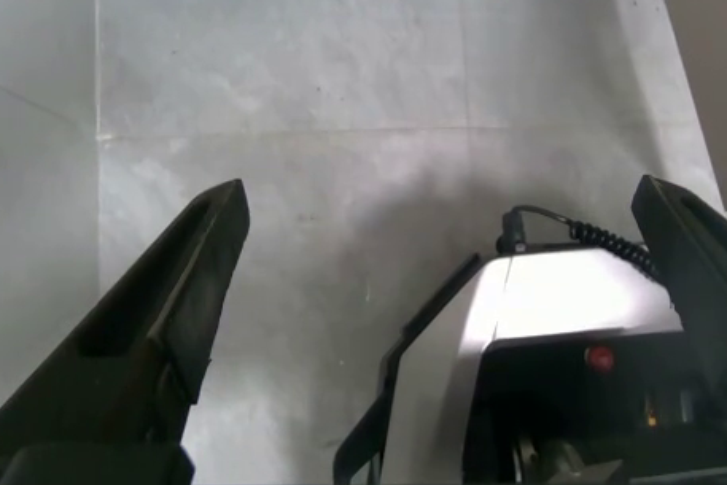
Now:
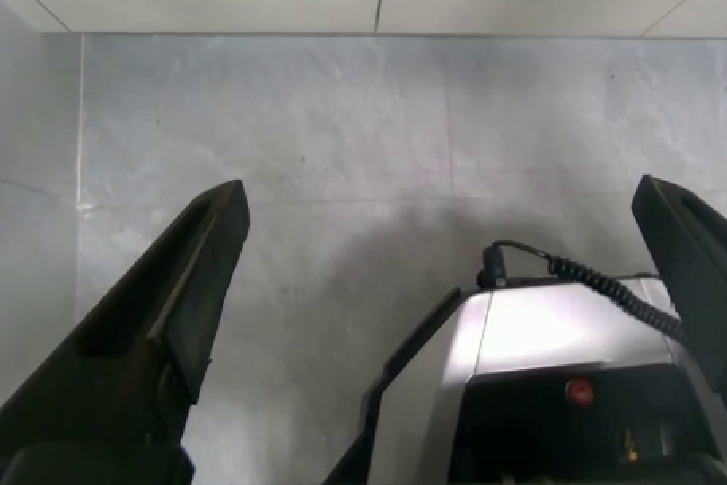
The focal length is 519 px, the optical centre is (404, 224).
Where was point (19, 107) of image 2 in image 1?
[36, 29]
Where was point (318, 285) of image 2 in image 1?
[335, 214]
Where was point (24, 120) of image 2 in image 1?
[42, 43]
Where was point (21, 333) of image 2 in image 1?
[47, 251]
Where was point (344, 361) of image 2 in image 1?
[361, 289]
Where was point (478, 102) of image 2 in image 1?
[495, 31]
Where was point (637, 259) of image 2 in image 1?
hidden
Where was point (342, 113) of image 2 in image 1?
[357, 43]
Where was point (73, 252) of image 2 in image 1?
[95, 180]
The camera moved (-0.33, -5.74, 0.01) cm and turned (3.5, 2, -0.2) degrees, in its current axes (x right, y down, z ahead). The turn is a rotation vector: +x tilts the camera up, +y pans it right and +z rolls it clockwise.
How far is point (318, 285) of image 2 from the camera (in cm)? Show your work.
In image 1: (335, 214)
Lens distortion: small
Without the rotation = (335, 214) rotated by (-3.5, -2, 0.2) degrees = (316, 245)
Shift in y = 245 - 285 = -40 px
Pixels from centre = 245 - 224 = 21 px
Depth = (focal length * move down - pixels from centre * move ahead) / shift = (519 * (-5.74) - 21 * 0.01) / (-40) = (-2979.06 - 0.21) / (-40) = -2979.27 / (-40) = 74.5 cm
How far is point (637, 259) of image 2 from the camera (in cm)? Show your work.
In image 1: hidden, so can't triangulate
Depth ≈ 82.7 cm
